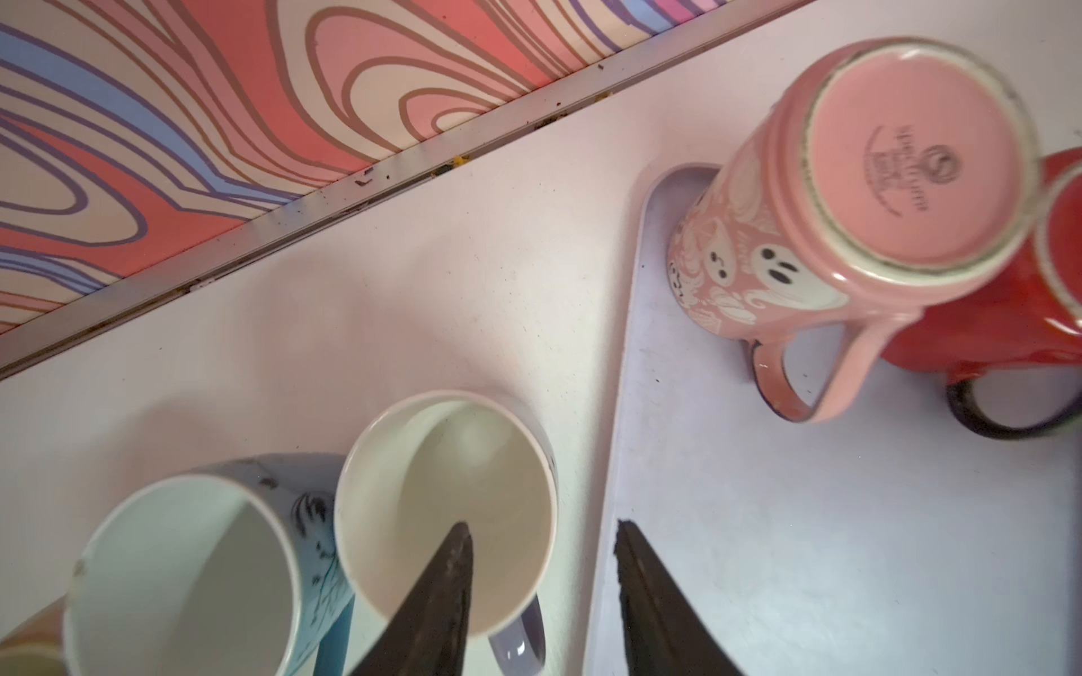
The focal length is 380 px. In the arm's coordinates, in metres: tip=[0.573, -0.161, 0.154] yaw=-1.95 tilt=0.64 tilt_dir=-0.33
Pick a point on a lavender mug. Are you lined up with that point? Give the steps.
Lavender mug: at (446, 462)
Where the gripper would land if lowered straight down: (545, 500)
Offset right in the picture ~ -0.062 m
Offset up in the picture ~ 0.002 m
Picture right, in the arm's axes = (cos(yaw), sin(yaw)) = (cos(-1.95), sin(-1.95)) = (-0.370, -0.929)
Picture up, in the arm's axes = (-sin(yaw), cos(yaw)) = (0.929, -0.370)
Move = offset right * picture right + offset up * picture up = -0.062 * (-0.370, -0.929) + 0.002 * (0.929, -0.370) = (0.025, 0.057) m
Goal = tip + move = (0.573, -0.161) + (0.025, 0.057) = (0.598, -0.104) m
Length of the move = sqrt(0.025**2 + 0.057**2) = 0.062 m
Lined up (within 0.02 m)? 0.062 >= 0.02, so no
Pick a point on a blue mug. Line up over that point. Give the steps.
Blue mug: at (187, 573)
Where the gripper would land if lowered straight down: (545, 500)
Offset right in the picture ~ -0.151 m
Offset up in the picture ~ -0.031 m
Picture right, in the arm's axes = (cos(yaw), sin(yaw)) = (cos(-1.95), sin(-1.95)) = (-0.370, -0.929)
Picture up, in the arm's axes = (-sin(yaw), cos(yaw)) = (0.929, -0.370)
Move = offset right * picture right + offset up * picture up = -0.151 * (-0.370, -0.929) + (-0.031) * (0.929, -0.370) = (0.027, 0.152) m
Goal = tip + move = (0.573, -0.161) + (0.027, 0.152) = (0.600, -0.009) m
Length of the move = sqrt(0.027**2 + 0.152**2) = 0.154 m
Lined up to begin with (within 0.02 m)? 0.154 >= 0.02, so no
